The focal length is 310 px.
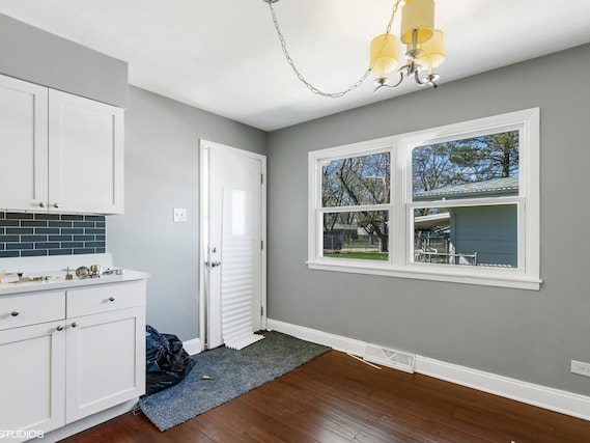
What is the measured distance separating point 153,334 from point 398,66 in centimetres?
281

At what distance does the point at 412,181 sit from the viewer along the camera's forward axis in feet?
9.39

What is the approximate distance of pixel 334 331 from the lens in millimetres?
3268

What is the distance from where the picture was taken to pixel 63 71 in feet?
6.54

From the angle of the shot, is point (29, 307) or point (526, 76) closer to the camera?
point (29, 307)

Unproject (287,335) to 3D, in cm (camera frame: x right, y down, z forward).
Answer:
(-8, 130, 358)

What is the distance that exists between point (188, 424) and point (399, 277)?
1.99 metres

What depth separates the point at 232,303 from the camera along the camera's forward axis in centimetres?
339

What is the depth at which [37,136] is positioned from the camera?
1889 millimetres

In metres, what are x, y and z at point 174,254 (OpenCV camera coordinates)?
(-1.13, 0.31, 2.92)

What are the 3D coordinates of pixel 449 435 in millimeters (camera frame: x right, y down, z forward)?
(922, 1277, 1895)

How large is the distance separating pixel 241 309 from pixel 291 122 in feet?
7.14

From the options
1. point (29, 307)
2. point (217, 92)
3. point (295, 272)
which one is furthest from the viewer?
point (295, 272)

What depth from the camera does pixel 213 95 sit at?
2856mm

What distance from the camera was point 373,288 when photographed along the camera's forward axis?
3010mm

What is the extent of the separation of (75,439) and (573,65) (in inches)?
153

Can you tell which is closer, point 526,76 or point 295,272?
point 526,76

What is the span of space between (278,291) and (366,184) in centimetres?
162

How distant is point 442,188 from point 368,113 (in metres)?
1.00

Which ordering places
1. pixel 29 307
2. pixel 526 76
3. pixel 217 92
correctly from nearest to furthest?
1. pixel 29 307
2. pixel 526 76
3. pixel 217 92

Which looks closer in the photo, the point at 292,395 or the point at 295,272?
the point at 292,395

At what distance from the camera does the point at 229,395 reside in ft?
7.51

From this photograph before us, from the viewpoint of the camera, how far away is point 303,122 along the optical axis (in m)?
3.57
